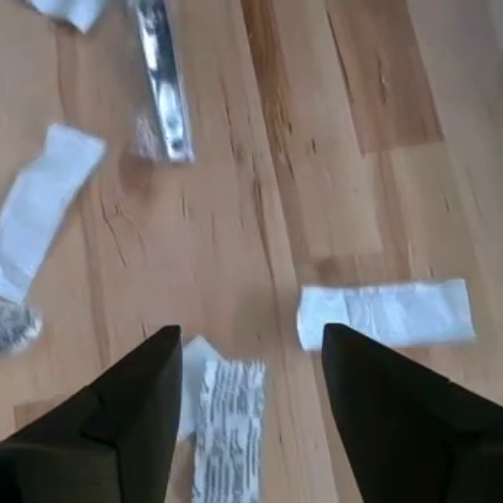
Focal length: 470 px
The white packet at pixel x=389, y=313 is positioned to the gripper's right.
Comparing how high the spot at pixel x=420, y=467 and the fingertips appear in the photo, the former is lower.
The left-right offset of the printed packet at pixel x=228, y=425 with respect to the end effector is 0.5 centimetres left.
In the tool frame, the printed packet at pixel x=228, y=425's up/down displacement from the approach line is 8.0 centimetres down.
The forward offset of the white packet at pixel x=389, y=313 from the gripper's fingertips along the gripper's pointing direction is 9.6 centimetres.
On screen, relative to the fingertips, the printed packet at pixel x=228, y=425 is lower.
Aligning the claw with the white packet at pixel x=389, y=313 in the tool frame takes 6.9 centimetres right and 4.2 centimetres down.
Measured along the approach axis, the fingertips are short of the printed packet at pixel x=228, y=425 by 6.7 centimetres.
